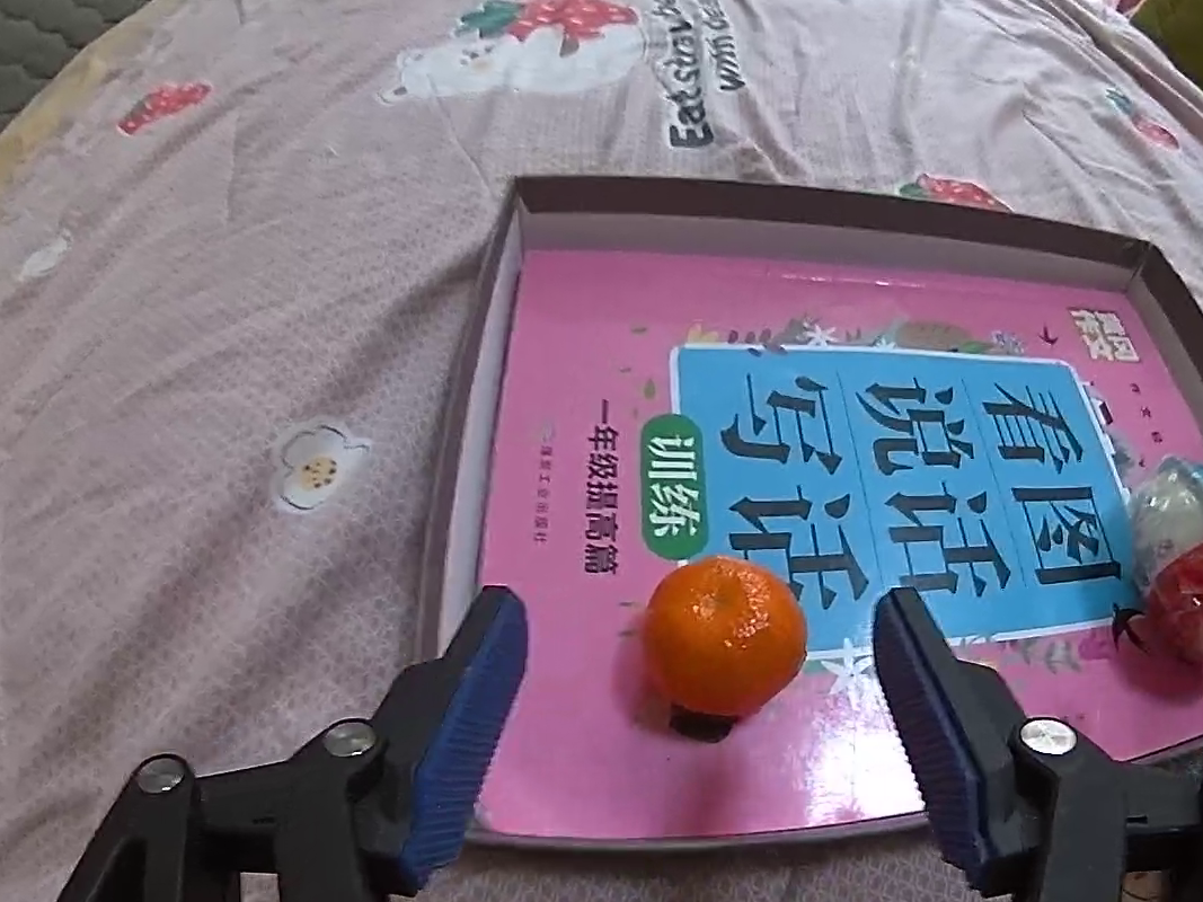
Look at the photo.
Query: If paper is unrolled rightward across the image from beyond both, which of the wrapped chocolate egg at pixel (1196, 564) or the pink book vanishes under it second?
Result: The wrapped chocolate egg
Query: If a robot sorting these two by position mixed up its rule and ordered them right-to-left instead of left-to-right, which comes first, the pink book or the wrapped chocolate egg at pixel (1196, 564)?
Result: The wrapped chocolate egg
